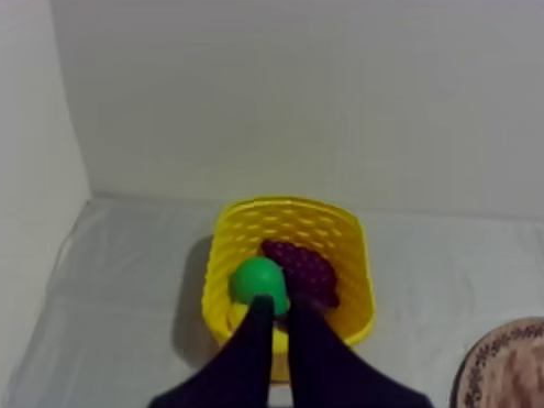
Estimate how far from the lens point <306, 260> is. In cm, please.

60.2 cm

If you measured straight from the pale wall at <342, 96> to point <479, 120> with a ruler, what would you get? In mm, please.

233 mm

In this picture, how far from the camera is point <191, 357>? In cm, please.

52.9 cm

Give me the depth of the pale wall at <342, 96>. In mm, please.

618 mm

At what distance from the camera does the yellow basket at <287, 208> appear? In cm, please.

61.0 cm

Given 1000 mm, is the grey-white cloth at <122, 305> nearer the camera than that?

yes

